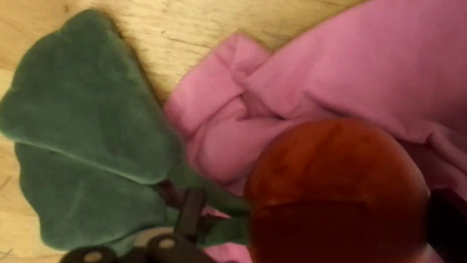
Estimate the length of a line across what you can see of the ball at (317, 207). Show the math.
Actual size ≈ 6.5 cm
Endpoints: (251, 209), (427, 204)
Apparent size = √((427 − 251)² + (209 − 204)²) = 176 px
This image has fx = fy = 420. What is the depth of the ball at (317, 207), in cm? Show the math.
Distance from the camera = focal length × actual size ÷ apparent size = 420 × 6.5 ÷ 176 = 15.5 cm
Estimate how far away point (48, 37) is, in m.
0.184
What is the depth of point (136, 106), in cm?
18.5
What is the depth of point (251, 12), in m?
0.179
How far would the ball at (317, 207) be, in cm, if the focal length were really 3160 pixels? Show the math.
Distance from the camera = focal length × actual size ÷ apparent size = 3160 × 6.5 ÷ 176 = 116.7 cm
